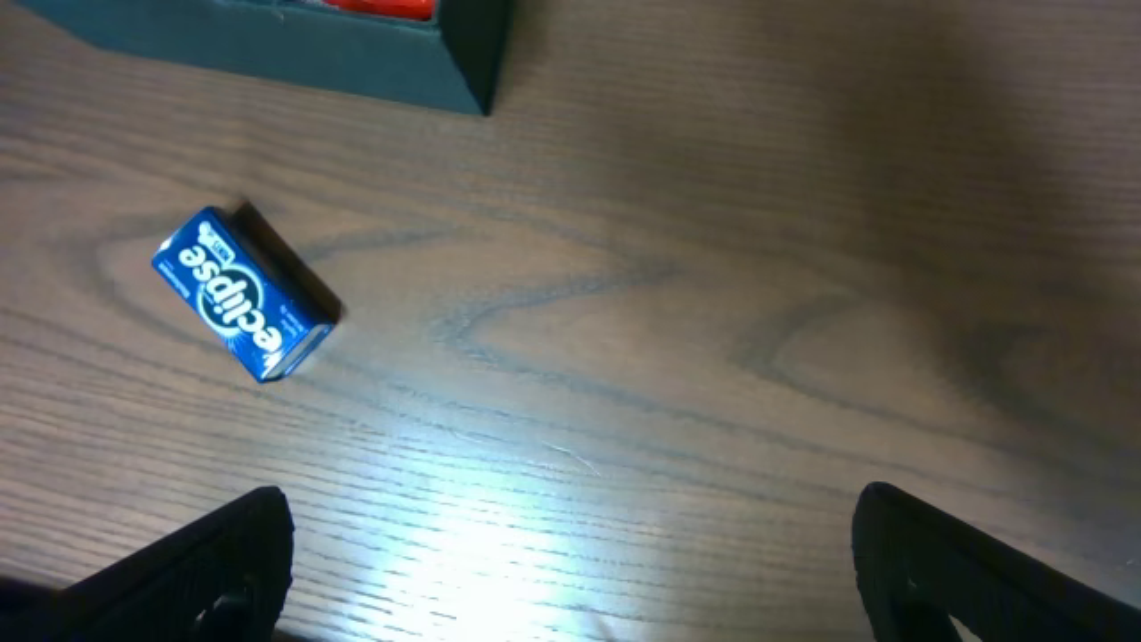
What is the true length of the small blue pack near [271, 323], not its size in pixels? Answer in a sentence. Based on the photo, the length of the small blue pack near [271, 323] is estimated at 79 millimetres.
